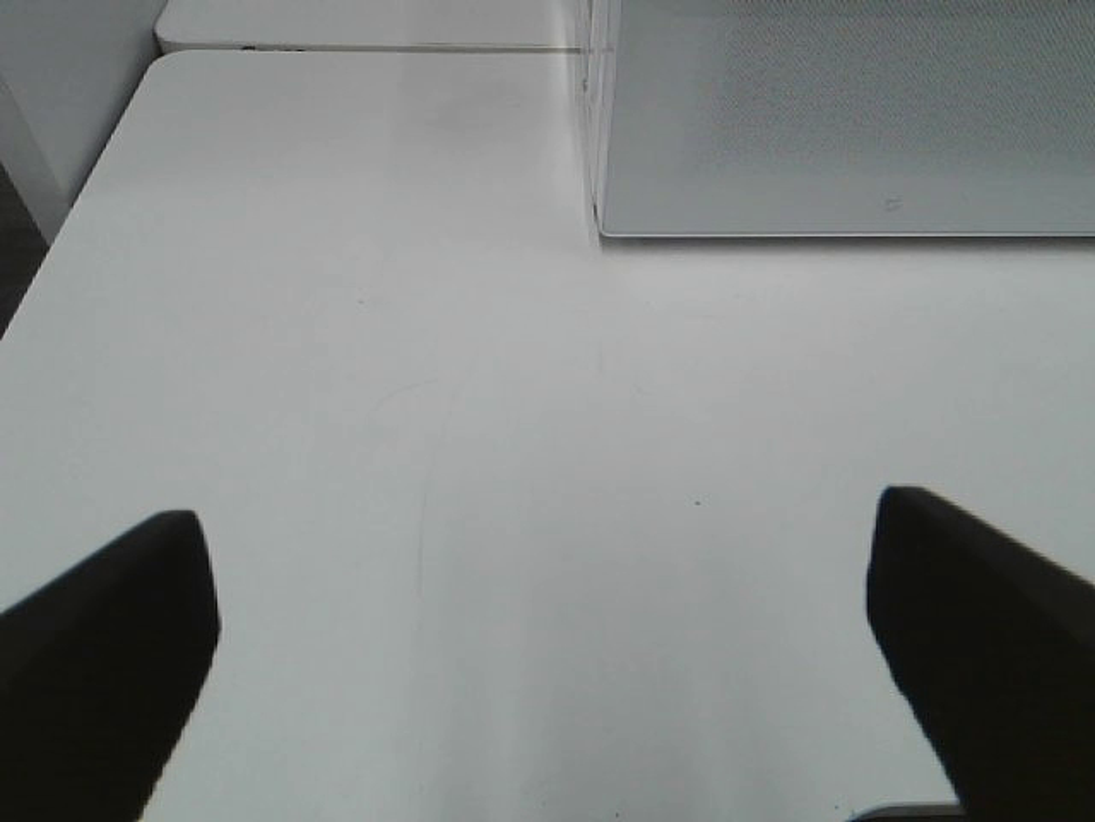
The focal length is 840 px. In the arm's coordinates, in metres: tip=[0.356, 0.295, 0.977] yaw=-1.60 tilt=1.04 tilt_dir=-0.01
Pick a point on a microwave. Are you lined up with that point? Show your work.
Microwave: pixel (839, 120)
Going straight down, the gripper lands: below the picture
Gap right in the picture: about 0.160 m
Gap up in the picture: about 0.349 m
Picture right, in the arm's axes = (cos(yaw), sin(yaw)) = (cos(-1.60), sin(-1.60)) = (-0.029, -1.000)
Picture up, in the arm's axes = (-sin(yaw), cos(yaw)) = (1.000, -0.029)
Move = gap right * picture right + gap up * picture up = 0.160 * (-0.029, -1.000) + 0.349 * (1.000, -0.029) = (0.344, -0.170) m
Target = tip + move = (0.356, 0.295) + (0.344, -0.170) = (0.700, 0.125) m
Length of the move = sqrt(0.344^2 + (-0.170)^2) = 0.384 m
Lined up (within 0.02 m)? 0.384 >= 0.02, so no
